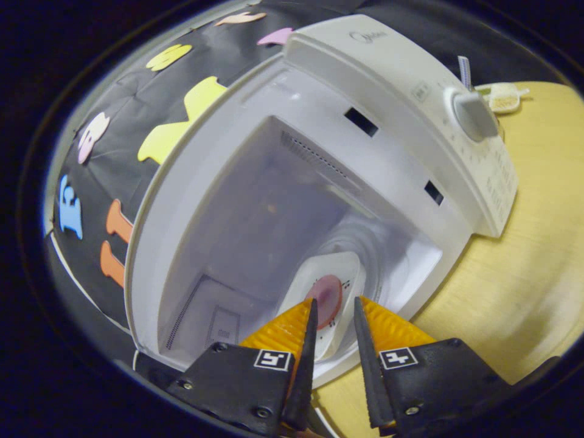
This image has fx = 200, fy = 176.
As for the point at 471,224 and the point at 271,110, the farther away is the point at 471,224.
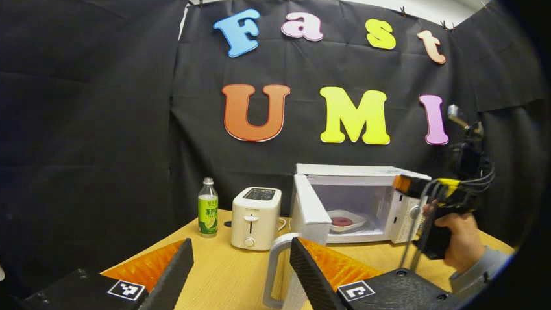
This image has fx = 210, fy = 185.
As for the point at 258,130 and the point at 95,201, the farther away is the point at 258,130.
